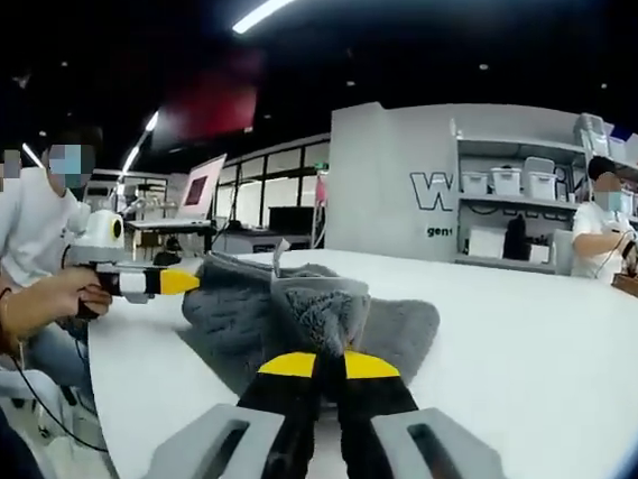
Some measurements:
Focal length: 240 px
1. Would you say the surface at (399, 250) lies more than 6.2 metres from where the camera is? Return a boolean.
false
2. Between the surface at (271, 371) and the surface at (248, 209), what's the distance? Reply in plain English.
~5.18 metres
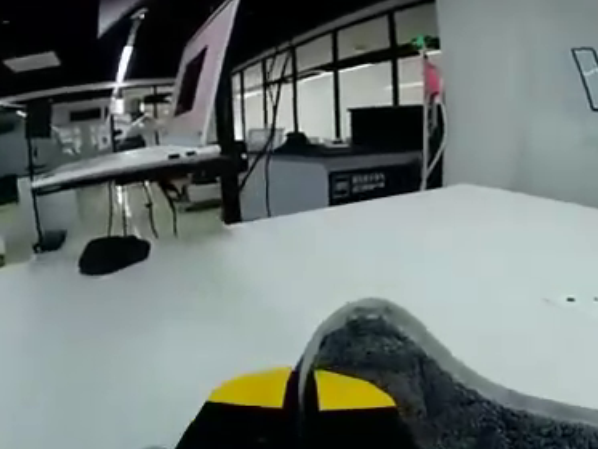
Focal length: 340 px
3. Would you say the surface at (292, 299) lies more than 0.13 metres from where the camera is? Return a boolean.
true
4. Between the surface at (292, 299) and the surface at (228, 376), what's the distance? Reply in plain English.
~0.12 metres
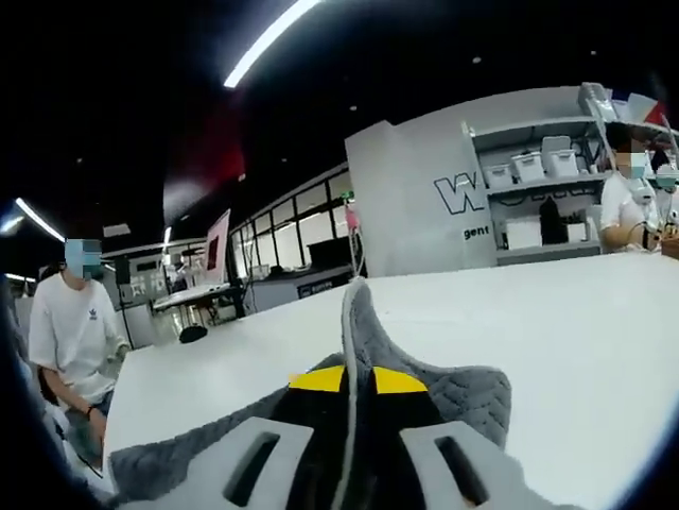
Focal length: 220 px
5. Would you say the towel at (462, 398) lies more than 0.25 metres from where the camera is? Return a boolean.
false
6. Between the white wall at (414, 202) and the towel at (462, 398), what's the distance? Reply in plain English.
~2.76 metres
